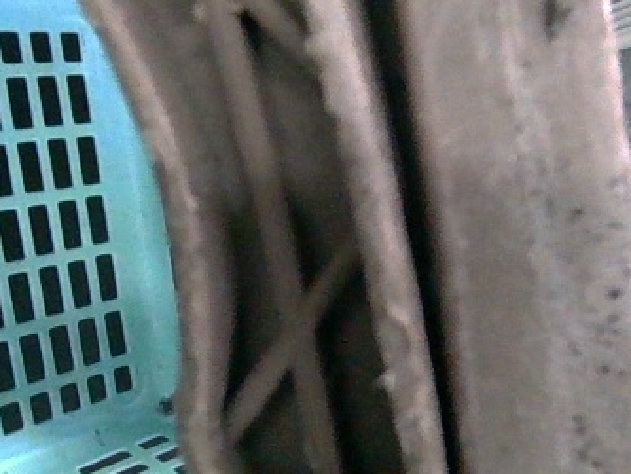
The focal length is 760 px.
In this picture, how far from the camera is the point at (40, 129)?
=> 32.0 centimeters
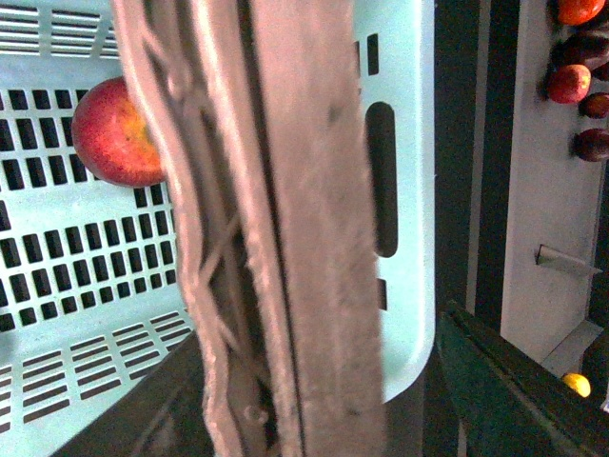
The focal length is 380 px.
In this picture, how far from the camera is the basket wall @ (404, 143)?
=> 24.4 centimeters
